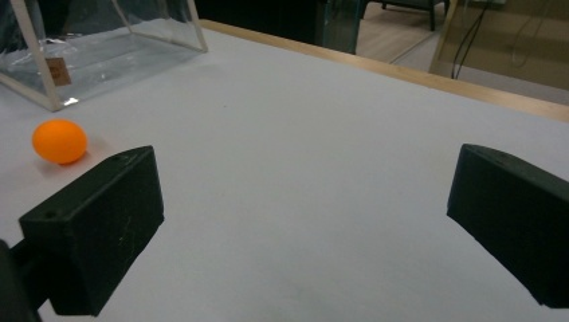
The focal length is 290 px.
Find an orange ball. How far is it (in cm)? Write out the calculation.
Location: (58, 137)
Endpoints: (59, 120), (59, 163)
Apparent span = 163 − 120 = 43 px
True span ≈ 3.8 cm
Depth = focal length × true span / apparent span = 290 × 3.8 / 43 = 25.6 cm
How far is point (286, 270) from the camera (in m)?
0.190
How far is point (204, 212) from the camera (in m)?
0.227
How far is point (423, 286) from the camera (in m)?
0.182
